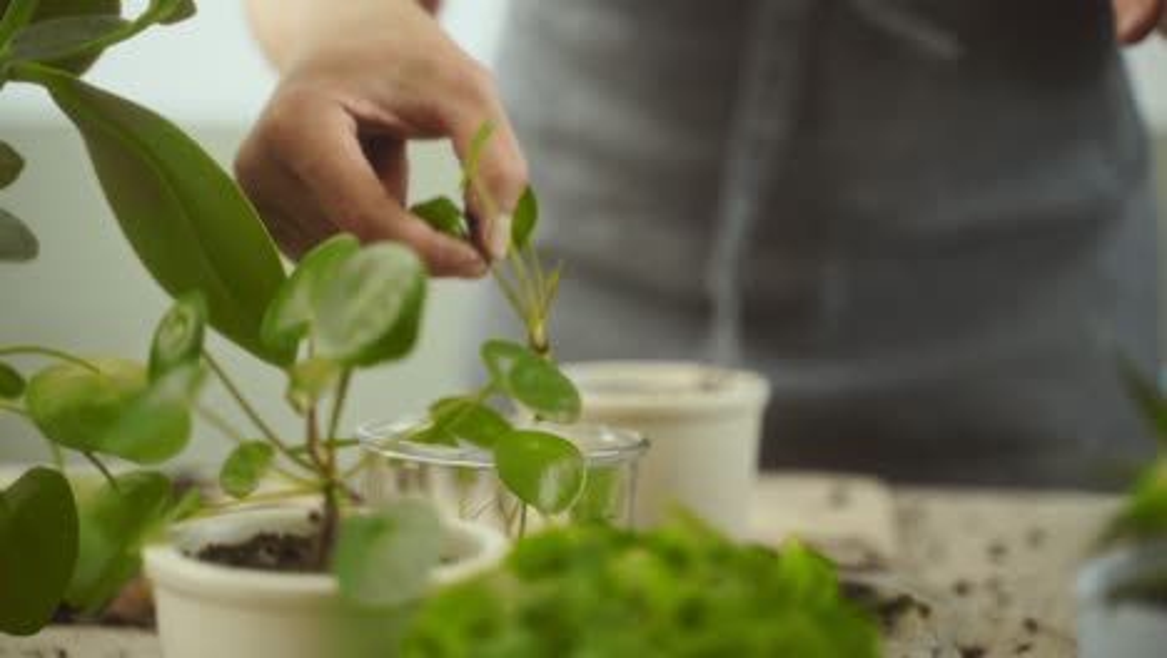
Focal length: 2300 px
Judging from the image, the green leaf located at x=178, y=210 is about 0.125 m long.
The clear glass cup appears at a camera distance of 0.772 m.
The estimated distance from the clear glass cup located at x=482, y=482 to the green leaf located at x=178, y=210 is 0.135 m.
